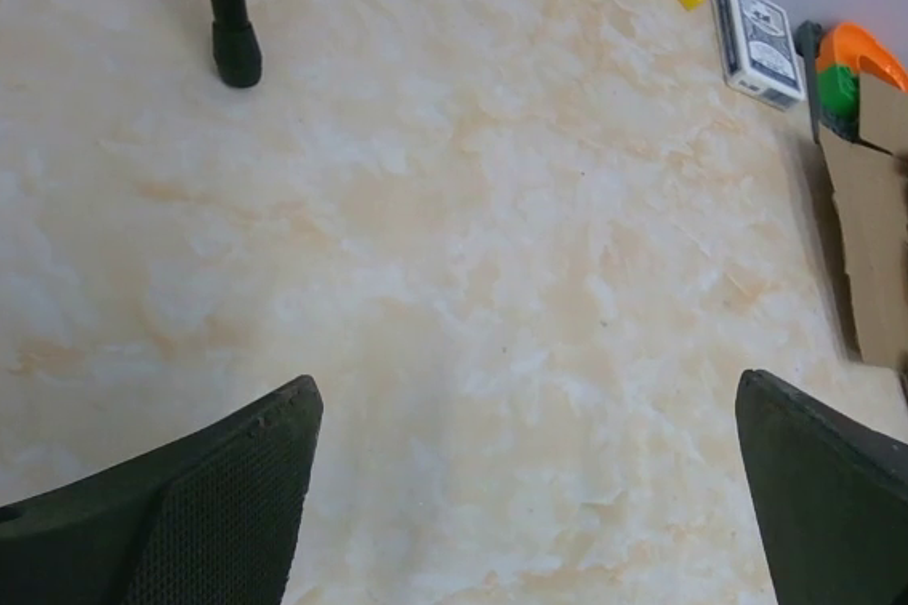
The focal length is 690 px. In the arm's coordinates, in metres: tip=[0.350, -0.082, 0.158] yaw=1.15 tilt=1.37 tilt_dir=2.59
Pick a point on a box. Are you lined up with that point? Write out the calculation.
Box: at (763, 74)
Going straight down, the gripper lands at: (327, 493)
Offset right in the image ~ 0.267 m
Offset up in the image ~ 0.318 m
Image right, in the arm's axes = (cos(yaw), sin(yaw)) = (cos(1.15), sin(1.15)) = (0.408, 0.913)
Image up, in the arm's axes = (-sin(yaw), cos(yaw)) = (-0.913, 0.408)
Move = offset right * image right + offset up * image up = 0.267 * (0.408, 0.913) + 0.318 * (-0.913, 0.408) = (-0.181, 0.374) m
Goal = tip + move = (0.350, -0.082) + (-0.181, 0.374) = (0.169, 0.292) m
Length of the move = sqrt((-0.181)**2 + 0.374**2) = 0.415 m
Lined up (within 0.02 m)? 0.415 >= 0.02, so no
